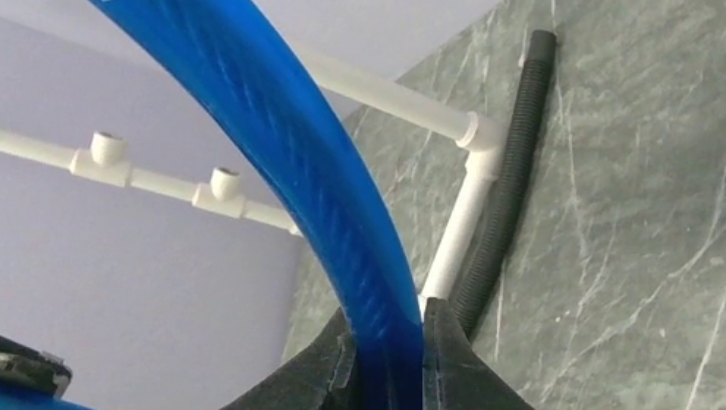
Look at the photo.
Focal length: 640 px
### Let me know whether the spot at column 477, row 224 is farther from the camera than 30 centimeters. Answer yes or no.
yes

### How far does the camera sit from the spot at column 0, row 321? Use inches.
32.3 inches

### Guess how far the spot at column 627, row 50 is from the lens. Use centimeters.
47.1 centimeters

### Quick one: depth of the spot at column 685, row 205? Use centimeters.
38.3 centimeters

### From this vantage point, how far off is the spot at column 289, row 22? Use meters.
0.795 meters

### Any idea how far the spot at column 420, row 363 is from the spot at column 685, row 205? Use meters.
0.338 meters

